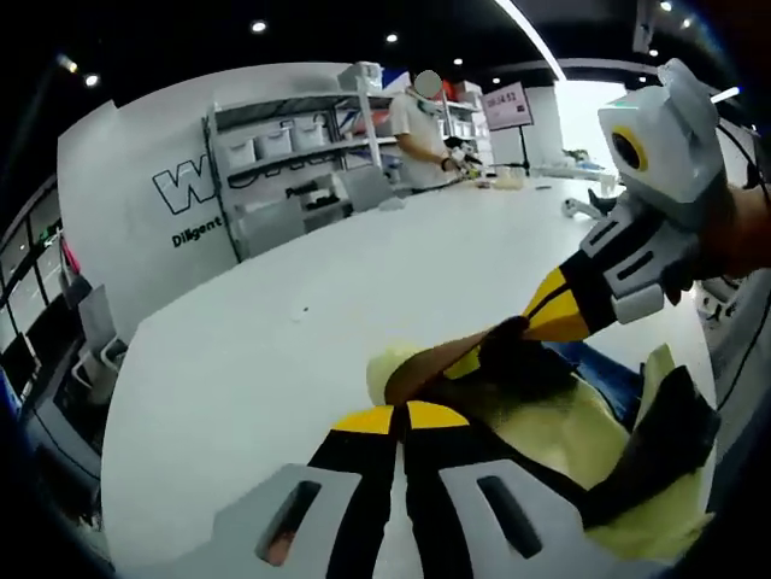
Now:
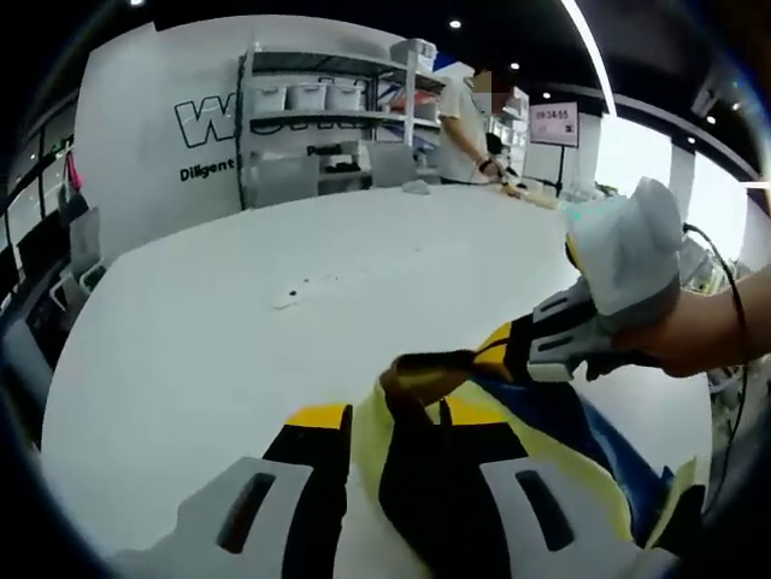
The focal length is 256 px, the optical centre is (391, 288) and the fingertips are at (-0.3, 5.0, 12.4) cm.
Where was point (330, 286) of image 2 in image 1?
[334, 307]
